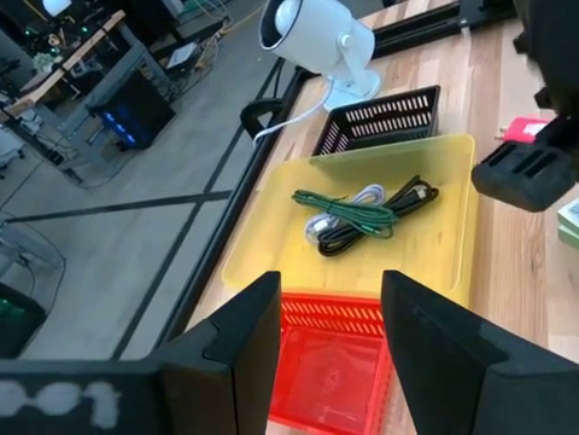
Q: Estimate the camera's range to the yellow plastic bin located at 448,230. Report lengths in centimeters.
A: The depth is 40.1 centimeters.
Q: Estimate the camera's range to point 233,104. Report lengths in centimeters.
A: The depth is 298.4 centimeters.
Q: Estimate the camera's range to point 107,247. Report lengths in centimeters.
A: The depth is 255.1 centimeters.
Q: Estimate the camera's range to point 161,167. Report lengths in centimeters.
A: The depth is 291.6 centimeters.
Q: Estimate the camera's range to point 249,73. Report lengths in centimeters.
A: The depth is 321.9 centimeters.
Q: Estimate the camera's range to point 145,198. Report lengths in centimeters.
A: The depth is 271.4 centimeters.
